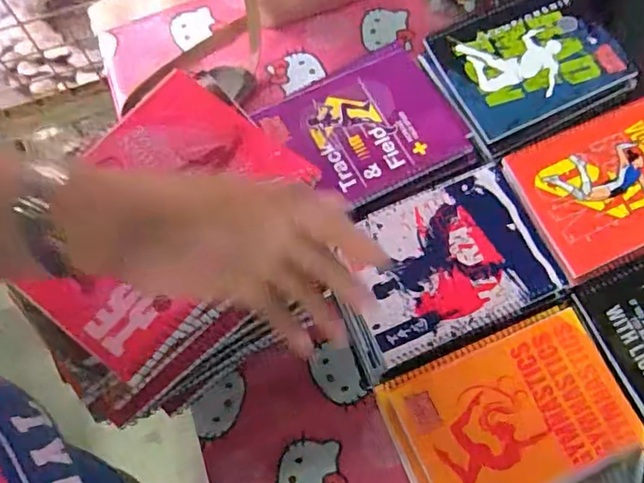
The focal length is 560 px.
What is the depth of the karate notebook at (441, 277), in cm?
55.4
